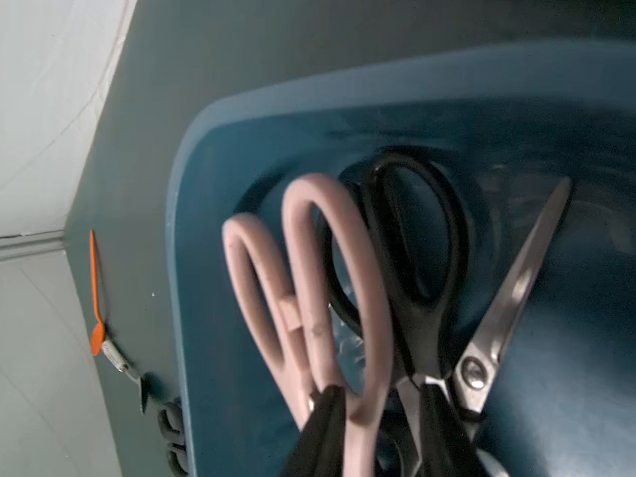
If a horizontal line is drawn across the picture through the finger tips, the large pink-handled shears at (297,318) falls above it.
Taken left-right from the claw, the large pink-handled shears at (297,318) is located 0.02 m left.
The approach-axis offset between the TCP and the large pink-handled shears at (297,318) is 0.02 m.
